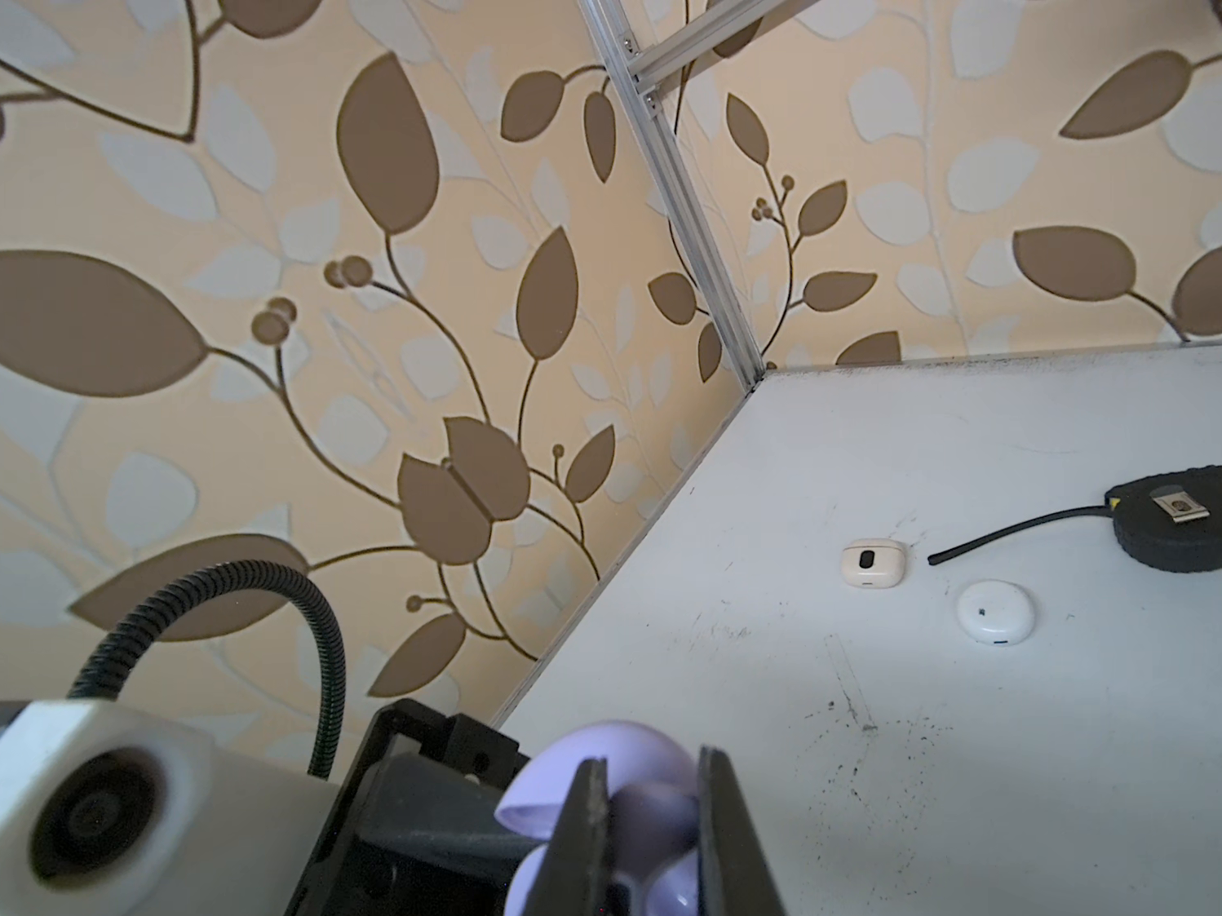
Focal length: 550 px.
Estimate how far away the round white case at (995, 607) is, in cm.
39.3
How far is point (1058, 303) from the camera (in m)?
0.588
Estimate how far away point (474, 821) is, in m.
0.134
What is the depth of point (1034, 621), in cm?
40.3
